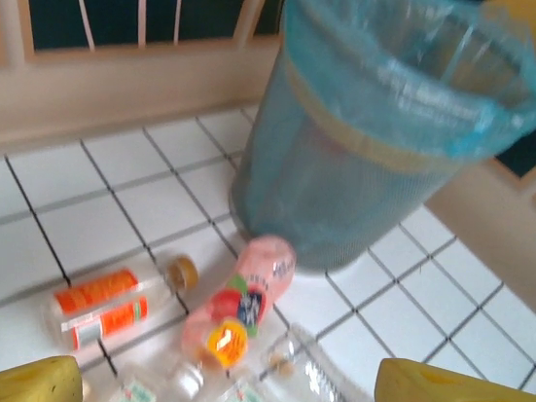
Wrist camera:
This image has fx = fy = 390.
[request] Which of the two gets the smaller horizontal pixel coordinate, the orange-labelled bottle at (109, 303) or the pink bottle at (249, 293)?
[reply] the orange-labelled bottle
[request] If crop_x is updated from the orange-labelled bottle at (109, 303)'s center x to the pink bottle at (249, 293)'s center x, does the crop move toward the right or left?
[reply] right
